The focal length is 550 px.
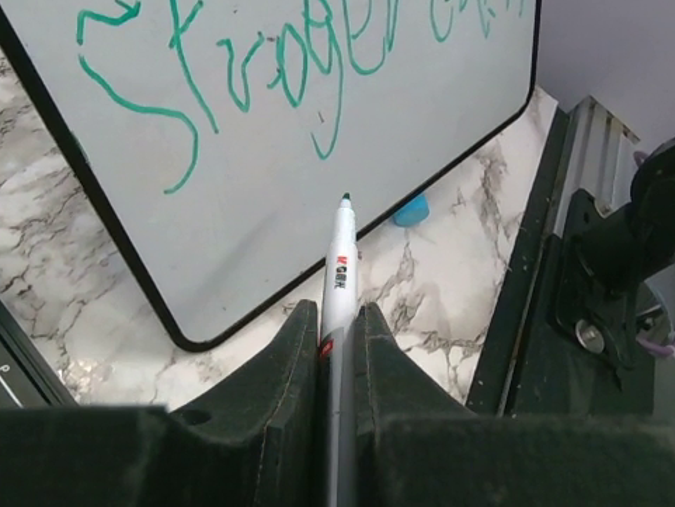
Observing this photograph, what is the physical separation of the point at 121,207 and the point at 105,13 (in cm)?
7.1

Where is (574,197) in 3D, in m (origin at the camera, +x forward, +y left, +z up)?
(0.541, -0.239, 0.057)

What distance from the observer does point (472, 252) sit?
424 mm

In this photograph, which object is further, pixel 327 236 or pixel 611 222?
pixel 611 222

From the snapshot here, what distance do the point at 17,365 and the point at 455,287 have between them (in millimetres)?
274

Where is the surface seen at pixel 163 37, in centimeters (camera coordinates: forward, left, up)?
(20.4, 6.4, 8.0)

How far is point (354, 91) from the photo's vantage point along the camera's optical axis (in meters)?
0.276

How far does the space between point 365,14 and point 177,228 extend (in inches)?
5.25

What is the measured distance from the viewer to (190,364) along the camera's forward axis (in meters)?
0.272

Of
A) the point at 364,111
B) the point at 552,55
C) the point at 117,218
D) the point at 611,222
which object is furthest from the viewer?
the point at 552,55

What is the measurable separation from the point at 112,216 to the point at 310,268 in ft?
0.395

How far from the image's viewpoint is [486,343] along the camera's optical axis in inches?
15.03

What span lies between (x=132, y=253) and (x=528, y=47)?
0.288 meters

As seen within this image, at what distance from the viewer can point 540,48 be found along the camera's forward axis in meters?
0.682

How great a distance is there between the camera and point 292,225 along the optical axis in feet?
0.939

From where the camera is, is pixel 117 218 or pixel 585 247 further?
pixel 585 247

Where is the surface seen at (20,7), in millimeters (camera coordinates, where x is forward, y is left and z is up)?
(170, 96, 75)

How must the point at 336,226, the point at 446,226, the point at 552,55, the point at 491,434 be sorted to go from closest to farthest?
the point at 491,434
the point at 336,226
the point at 446,226
the point at 552,55

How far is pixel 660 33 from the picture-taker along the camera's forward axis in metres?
0.615

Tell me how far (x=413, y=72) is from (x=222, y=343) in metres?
0.177

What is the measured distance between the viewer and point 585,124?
2.169ft

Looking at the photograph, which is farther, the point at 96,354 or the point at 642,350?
the point at 642,350

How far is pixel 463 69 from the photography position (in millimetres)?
326
